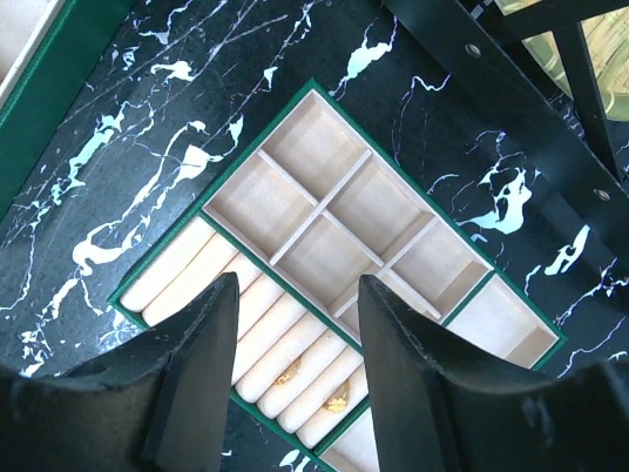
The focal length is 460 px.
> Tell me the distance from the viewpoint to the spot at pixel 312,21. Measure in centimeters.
Close to 24.2 centimeters.
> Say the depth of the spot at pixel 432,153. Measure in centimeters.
The depth is 26.8 centimeters.
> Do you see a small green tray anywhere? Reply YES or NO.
YES
